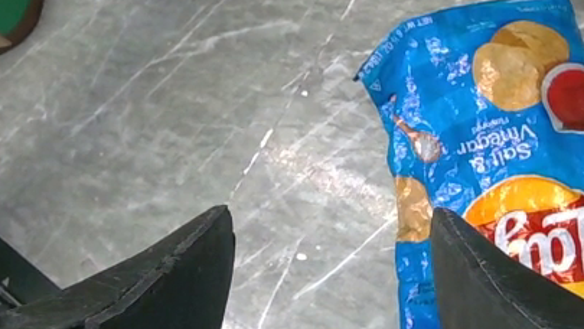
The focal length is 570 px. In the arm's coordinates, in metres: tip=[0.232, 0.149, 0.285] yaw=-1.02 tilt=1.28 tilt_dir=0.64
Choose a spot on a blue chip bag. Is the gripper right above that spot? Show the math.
Blue chip bag: at (498, 117)
Spot straight below the gripper: (463, 325)
Error right in the image: about 0.039 m
Error up in the image: about 0.134 m
Image right, in the arm's axes = (cos(yaw), sin(yaw)) = (cos(-1.02), sin(-1.02)) = (0.523, -0.852)
Image up, in the arm's axes = (-sin(yaw), cos(yaw)) = (0.852, 0.523)
Move = error right * image right + error up * image up = 0.039 * (0.523, -0.852) + 0.134 * (0.852, 0.523) = (0.135, 0.037) m
New position = tip + move = (0.232, 0.149) + (0.135, 0.037) = (0.367, 0.186) m
Length of the move = sqrt(0.135^2 + 0.037^2) = 0.140 m
Lined up (within 0.02 m)? 0.140 >= 0.02, so no
